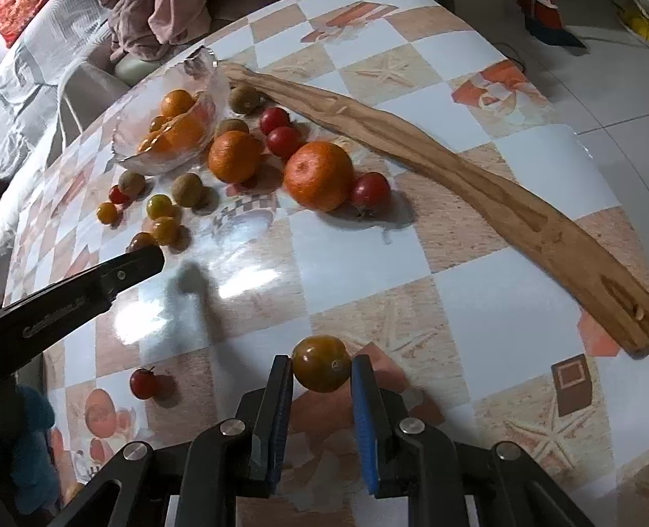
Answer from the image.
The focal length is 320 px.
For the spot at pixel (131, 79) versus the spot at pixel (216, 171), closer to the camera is the spot at pixel (216, 171).
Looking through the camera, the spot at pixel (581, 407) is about ten centimetres away.
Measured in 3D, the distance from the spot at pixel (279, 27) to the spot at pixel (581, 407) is forty-two centimetres.
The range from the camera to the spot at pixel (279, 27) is thirty centimetres.
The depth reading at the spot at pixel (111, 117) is thirty-seven centimetres.
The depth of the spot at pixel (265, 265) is nineteen centimetres.
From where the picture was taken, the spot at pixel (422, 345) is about fourteen centimetres away.
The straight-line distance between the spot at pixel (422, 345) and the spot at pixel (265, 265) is ten centimetres.
